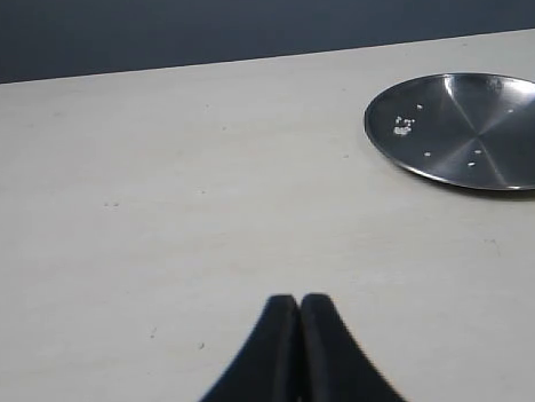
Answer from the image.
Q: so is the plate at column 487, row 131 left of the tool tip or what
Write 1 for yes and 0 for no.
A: 0
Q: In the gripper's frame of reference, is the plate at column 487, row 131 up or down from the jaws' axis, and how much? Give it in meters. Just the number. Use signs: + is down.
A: 0.056
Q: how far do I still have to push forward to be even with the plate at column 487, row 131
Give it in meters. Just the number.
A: 0.382
